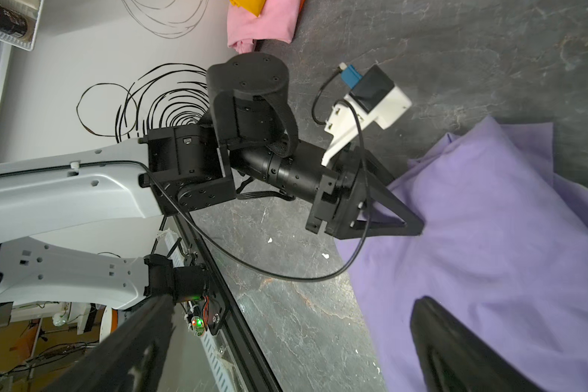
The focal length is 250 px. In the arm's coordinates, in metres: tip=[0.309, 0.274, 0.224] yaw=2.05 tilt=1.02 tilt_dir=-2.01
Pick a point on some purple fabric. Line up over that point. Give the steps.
Purple fabric: at (529, 257)
Where the gripper would land: (440, 274)
Offset right in the image ≈ 0.062 m
Offset up in the image ≈ 0.016 m
Image right, in the arm's axes = (cos(yaw), sin(yaw)) = (cos(2.05), sin(2.05)) = (-0.461, 0.887)
Image up, in the arm's axes = (-sin(yaw), cos(yaw)) = (-0.887, -0.461)
Move = offset right × image right + offset up × image up = 0.062 × (-0.461, 0.887) + 0.016 × (-0.887, -0.461) = (-0.043, 0.048) m
Goal = tip + move = (0.309, 0.274) + (-0.043, 0.048) = (0.266, 0.322) m
Distance to move = √((-0.043)² + 0.048²) = 0.064 m
Already lined up (within 0.02 m)? 0.064 ≥ 0.02, so no
